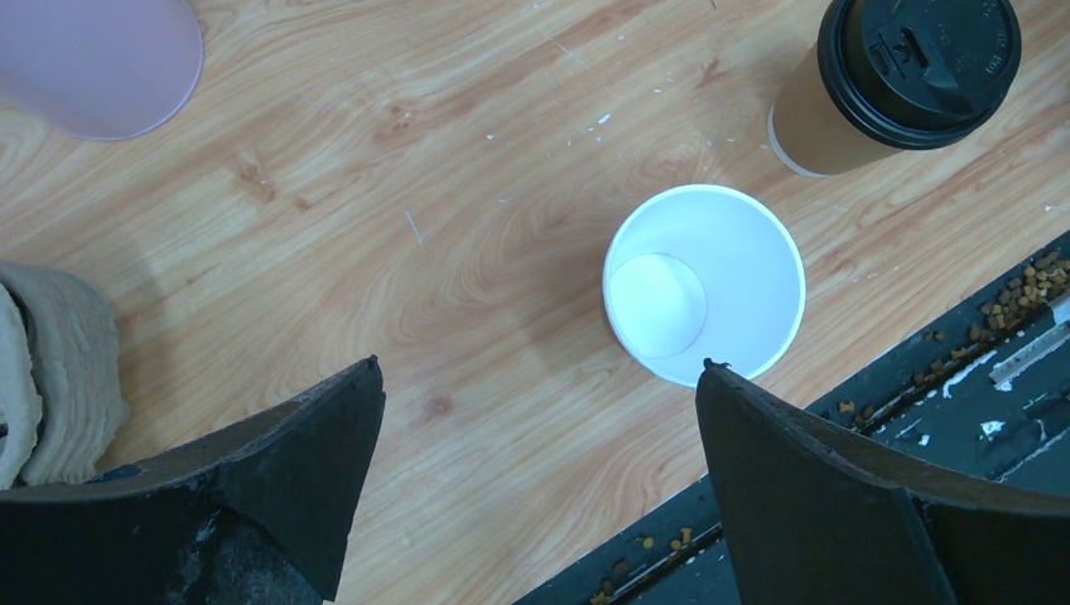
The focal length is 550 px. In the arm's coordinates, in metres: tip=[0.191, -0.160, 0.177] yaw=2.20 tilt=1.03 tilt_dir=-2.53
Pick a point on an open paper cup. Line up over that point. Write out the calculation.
Open paper cup: at (702, 281)
Going straight down, the gripper lands at: (529, 376)
Offset right in the image ≈ 0.100 m
Offset up in the image ≈ 0.057 m
Image right, in the arm's axes = (cos(yaw), sin(yaw)) = (cos(2.20), sin(2.20)) = (-0.589, 0.808)
Image up, in the arm's axes = (-sin(yaw), cos(yaw)) = (-0.808, -0.589)
Move = offset right × image right + offset up × image up = 0.100 × (-0.589, 0.808) + 0.057 × (-0.808, -0.589) = (-0.105, 0.047) m
Target = tip + move = (0.191, -0.160) + (-0.105, 0.047) = (0.086, -0.113) m
Distance to move = √((-0.105)² + 0.047²) = 0.115 m
Lined up to begin with (within 0.02 m)? 0.115 ≥ 0.02, so no
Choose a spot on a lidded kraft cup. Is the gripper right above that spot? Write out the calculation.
Lidded kraft cup: at (897, 76)
Going straight down, the gripper lands at: (529, 376)
Offset right in the image ≈ 0.155 m
Offset up in the image ≈ 0.131 m
Image right, in the arm's axes = (cos(yaw), sin(yaw)) = (cos(2.20), sin(2.20)) = (-0.589, 0.808)
Image up, in the arm's axes = (-sin(yaw), cos(yaw)) = (-0.808, -0.589)
Move = offset right × image right + offset up × image up = 0.155 × (-0.589, 0.808) + 0.131 × (-0.808, -0.589) = (-0.197, 0.048) m
Target = tip + move = (0.191, -0.160) + (-0.197, 0.048) = (-0.006, -0.112) m
Distance to move = √((-0.197)² + 0.048²) = 0.203 m
Lined up (within 0.02 m)? 0.203 ≥ 0.02, so no
